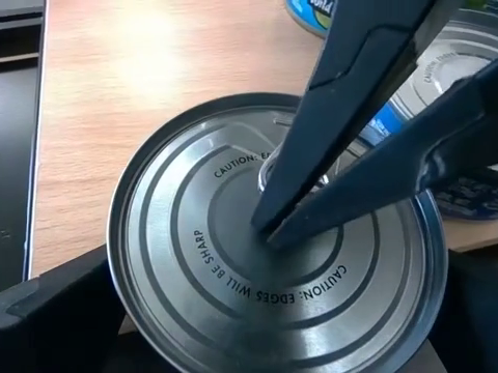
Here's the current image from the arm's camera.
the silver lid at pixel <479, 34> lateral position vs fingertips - Right: 9.1cm
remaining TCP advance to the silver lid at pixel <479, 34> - 5.7cm
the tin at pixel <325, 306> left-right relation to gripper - Right
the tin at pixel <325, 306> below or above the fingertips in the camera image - Below
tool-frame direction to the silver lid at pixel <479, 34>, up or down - Up
